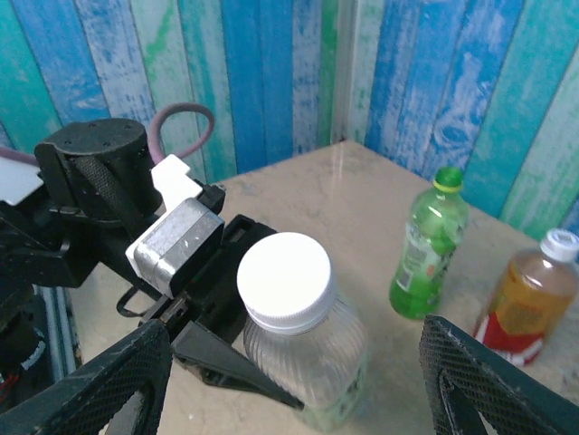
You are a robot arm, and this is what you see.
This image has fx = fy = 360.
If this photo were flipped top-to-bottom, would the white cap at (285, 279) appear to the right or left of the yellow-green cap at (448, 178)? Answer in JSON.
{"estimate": "left"}
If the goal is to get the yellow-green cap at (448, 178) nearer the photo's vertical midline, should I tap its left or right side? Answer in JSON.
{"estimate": "right"}
